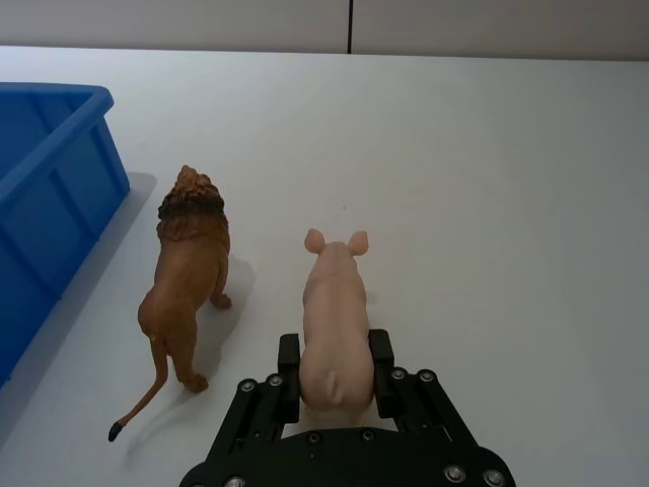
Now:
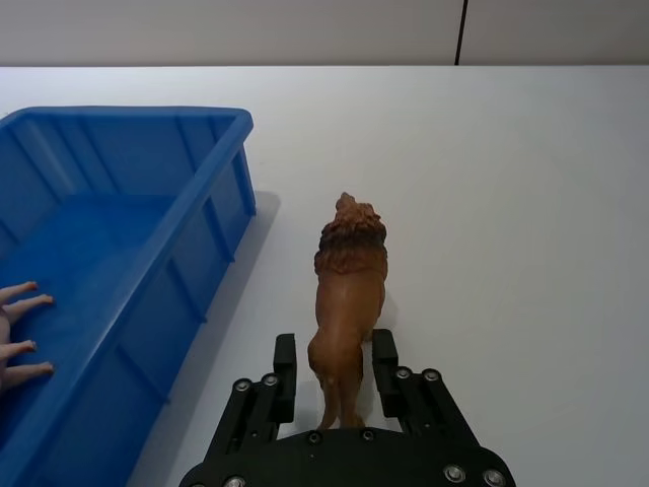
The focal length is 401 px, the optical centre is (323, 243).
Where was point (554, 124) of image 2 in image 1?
[425, 109]
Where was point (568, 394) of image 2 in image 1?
[398, 341]
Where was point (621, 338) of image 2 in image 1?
[450, 291]
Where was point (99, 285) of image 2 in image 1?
out of view
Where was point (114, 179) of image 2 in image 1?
out of view
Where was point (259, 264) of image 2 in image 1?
[126, 242]
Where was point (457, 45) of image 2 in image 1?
[348, 35]
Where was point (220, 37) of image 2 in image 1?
[108, 18]
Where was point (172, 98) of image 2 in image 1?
[54, 80]
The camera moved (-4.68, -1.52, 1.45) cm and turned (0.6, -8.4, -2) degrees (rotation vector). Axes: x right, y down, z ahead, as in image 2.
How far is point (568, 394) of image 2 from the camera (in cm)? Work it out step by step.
Same point in image 1: (398, 341)
Lens distortion: small
Corrected for the turn = (398, 341) rotated by (-0.6, 8.4, 2) degrees = (458, 353)
Disparity in x = 458 - 568 = -110 px
Pixels from centre = 458 - 323 = 135 px
Depth = (focal length * move right - pixels from centre * move ahead) / disparity = (401 * (-4.68) - 135 * 1.45) / (-110) = (-1876.68 - 195.75) / (-110) = -2072.43 / (-110) = 18.8 cm
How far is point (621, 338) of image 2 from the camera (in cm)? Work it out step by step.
Same point in image 1: (450, 291)
Lens distortion: small
Corrected for the turn = (450, 291) rotated by (-0.6, 8.4, 2) degrees = (517, 304)
Disparity in x = 517 - 621 = -104 px
Pixels from centre = 517 - 323 = 194 px
Depth = (focal length * move right - pixels from centre * move ahead) / disparity = (401 * (-4.68) - 194 * 1.45) / (-104) = (-1876.68 - 281.3) / (-104) = -2157.98 / (-104) = 20.7 cm
